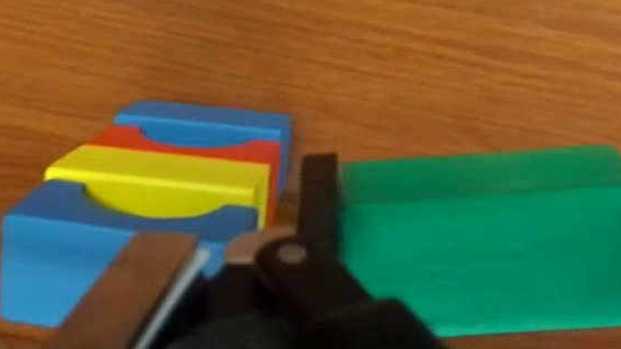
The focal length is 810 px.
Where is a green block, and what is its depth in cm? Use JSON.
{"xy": [499, 238], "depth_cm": 15.9}
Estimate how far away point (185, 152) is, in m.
0.263
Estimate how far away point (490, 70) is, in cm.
30.9
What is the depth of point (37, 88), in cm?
32.1
